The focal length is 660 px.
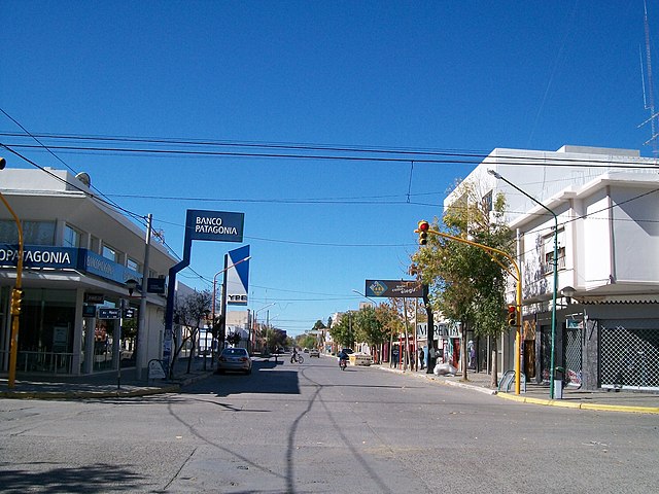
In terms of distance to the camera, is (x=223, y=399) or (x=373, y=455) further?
(x=223, y=399)

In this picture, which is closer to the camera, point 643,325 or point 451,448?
point 451,448

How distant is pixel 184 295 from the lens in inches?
2130

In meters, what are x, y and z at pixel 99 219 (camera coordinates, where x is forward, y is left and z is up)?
(30.42, 10.57, 1.25)

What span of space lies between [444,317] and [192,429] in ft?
77.9

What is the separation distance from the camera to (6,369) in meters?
28.0

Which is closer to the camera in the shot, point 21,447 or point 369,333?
point 21,447

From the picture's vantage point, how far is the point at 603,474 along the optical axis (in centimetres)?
1030

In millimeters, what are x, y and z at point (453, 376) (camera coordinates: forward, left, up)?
(42562, -7975, -8305)

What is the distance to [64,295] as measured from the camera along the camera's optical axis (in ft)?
97.2

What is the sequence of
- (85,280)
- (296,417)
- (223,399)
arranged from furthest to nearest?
(85,280) → (223,399) → (296,417)

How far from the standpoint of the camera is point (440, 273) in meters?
33.1

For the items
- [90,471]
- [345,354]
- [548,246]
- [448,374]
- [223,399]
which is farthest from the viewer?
[345,354]

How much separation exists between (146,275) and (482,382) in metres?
18.9

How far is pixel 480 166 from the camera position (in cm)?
4478

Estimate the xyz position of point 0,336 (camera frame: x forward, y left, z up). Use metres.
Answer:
(28.36, 14.09, -3.81)

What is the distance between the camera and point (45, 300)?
29453 mm

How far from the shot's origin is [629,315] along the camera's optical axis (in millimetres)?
29078

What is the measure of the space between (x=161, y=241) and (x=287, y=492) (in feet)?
127

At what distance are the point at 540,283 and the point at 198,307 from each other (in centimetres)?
1911

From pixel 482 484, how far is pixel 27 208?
23.8 m

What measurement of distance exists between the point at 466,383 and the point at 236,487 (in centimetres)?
2787

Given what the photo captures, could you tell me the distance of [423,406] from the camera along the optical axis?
2205 centimetres
